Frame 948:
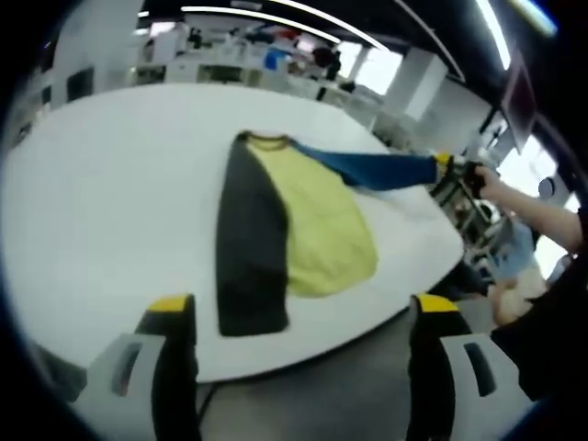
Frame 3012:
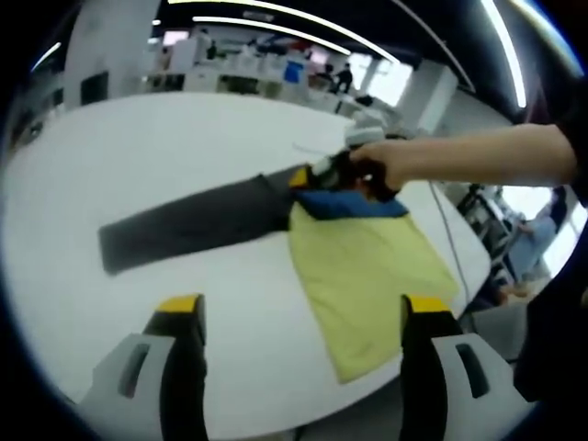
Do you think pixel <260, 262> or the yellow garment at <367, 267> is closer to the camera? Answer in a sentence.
Between pixel <260, 262> and the yellow garment at <367, 267>, the one more in the foreground is pixel <260, 262>.
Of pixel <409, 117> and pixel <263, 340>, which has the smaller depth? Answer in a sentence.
The nearer to the camera, of pixel <409, 117> and pixel <263, 340>, is pixel <263, 340>.
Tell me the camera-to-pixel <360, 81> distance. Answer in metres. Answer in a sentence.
From the viewpoint of this photo, pixel <360, 81> is 4.994 m away.
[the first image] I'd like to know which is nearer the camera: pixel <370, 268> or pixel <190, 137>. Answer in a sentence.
From the camera's viewpoint, the closer of pixel <370, 268> and pixel <190, 137> is pixel <370, 268>.
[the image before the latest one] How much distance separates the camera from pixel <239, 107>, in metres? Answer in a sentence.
The camera sees pixel <239, 107> at a depth of 0.647 m.
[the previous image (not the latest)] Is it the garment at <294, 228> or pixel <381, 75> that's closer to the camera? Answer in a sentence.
Looking at the garment at <294, 228> and pixel <381, 75>, what sits nearer the lens is the garment at <294, 228>.
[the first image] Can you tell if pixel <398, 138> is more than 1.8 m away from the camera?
yes
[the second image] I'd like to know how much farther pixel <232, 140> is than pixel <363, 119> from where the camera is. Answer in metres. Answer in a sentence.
The distance from the camera to pixel <232, 140> exceeds that to pixel <363, 119> by 0.196 m.
